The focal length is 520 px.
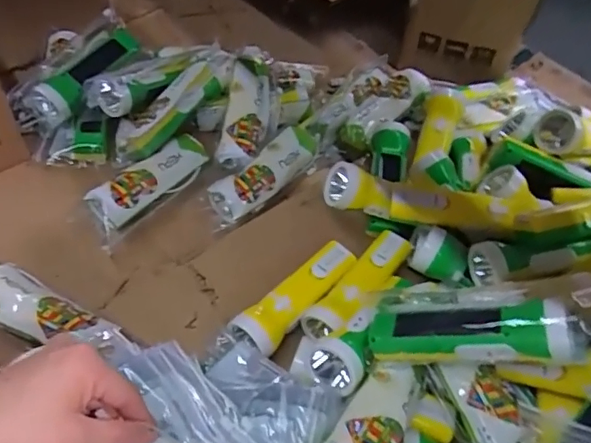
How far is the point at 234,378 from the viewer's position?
1.585ft

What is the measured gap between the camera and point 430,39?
785mm

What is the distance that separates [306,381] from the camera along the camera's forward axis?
0.46m

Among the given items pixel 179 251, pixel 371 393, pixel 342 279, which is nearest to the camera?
pixel 371 393

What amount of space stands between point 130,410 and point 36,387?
65mm

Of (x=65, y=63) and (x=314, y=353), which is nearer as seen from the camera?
(x=314, y=353)

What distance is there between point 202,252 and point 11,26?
2.800ft

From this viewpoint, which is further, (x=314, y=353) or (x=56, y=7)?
(x=56, y=7)

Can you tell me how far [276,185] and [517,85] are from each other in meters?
0.39

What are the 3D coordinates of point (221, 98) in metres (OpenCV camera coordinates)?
(-0.102, -0.171, 0.728)

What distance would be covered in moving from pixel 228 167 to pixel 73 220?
0.656 ft

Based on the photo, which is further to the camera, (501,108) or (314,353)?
(501,108)

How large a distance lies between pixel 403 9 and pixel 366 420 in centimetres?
66.4

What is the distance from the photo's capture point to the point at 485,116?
749 millimetres

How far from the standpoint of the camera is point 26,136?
707 millimetres

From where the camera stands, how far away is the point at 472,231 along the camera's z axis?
0.54 metres

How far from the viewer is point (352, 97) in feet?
2.42

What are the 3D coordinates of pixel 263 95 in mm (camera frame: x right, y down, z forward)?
(-44, -171, 709)

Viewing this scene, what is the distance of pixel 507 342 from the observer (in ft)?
1.35

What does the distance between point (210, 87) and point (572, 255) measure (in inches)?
19.12

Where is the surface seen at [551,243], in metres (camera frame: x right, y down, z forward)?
(0.243, 0.021, 0.496)

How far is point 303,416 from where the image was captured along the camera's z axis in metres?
0.44

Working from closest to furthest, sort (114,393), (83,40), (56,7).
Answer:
(114,393), (83,40), (56,7)
